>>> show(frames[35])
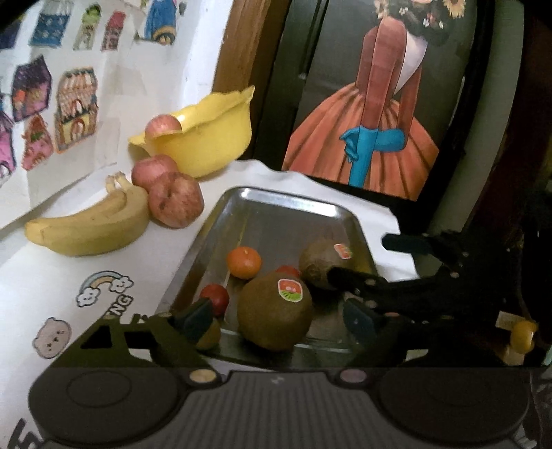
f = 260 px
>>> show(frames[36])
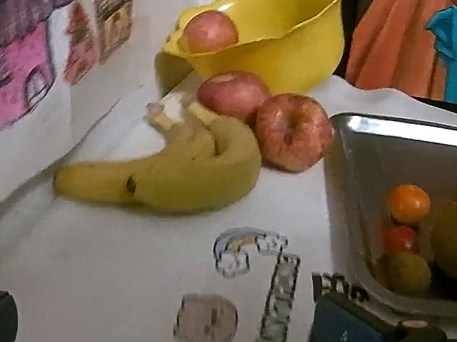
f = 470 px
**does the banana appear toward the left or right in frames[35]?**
Left.

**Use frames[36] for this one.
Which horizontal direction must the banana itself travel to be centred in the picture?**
Right.

